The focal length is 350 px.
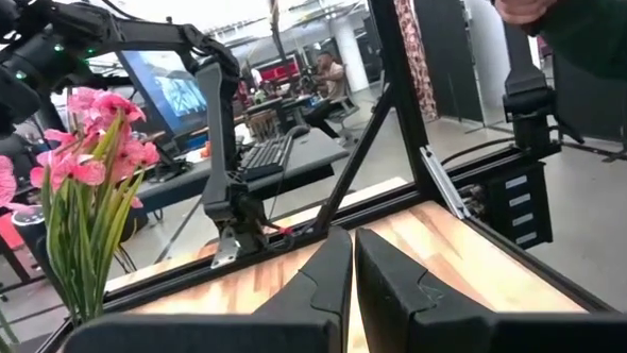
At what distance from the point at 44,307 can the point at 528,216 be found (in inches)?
142.53

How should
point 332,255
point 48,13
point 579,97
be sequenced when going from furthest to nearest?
point 579,97 > point 48,13 > point 332,255

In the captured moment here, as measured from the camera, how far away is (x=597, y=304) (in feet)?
1.06

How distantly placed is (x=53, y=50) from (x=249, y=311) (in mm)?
423

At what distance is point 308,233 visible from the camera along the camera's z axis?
648 mm

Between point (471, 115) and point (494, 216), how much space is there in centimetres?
354.6

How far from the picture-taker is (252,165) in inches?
38.99

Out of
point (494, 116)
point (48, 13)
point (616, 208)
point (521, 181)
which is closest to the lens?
point (48, 13)

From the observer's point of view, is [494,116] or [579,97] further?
[494,116]

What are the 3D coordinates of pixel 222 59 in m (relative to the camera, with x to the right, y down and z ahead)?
(-0.167, -0.216, 0.639)

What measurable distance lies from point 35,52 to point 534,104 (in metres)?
0.77

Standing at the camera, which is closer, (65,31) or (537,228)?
(65,31)

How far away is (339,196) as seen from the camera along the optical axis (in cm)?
64.3

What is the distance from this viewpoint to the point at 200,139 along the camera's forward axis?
3.430 feet

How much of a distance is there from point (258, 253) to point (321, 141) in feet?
2.08

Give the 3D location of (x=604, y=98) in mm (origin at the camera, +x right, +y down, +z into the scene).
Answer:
(1936, -520, 2226)

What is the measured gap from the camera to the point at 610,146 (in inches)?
90.36

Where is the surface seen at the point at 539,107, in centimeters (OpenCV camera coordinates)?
(42.6, -12.9, 63.5)

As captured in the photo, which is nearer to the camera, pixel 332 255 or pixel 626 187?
pixel 332 255

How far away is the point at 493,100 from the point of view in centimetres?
352.5

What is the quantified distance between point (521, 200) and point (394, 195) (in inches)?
9.65

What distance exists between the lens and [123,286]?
2.344ft

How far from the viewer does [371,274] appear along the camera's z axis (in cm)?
8.0
